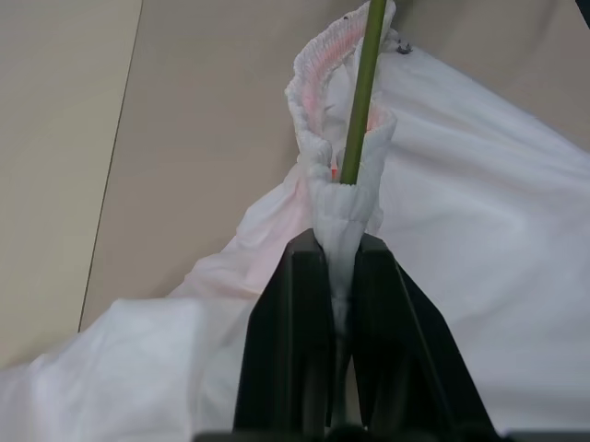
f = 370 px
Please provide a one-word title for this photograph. Grasp
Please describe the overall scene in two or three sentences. A black two-fingered gripper is pinching the gathered edge of a white fabric item, part of which has a pinkish tint. A thin green rod extends from the top of the picture down to the gathered edge. The fabric spreads out to both sides over a plain beige surface with a dark seam on the left.
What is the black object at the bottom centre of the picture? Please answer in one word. Gripper
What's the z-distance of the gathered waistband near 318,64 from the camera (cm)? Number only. 12.7
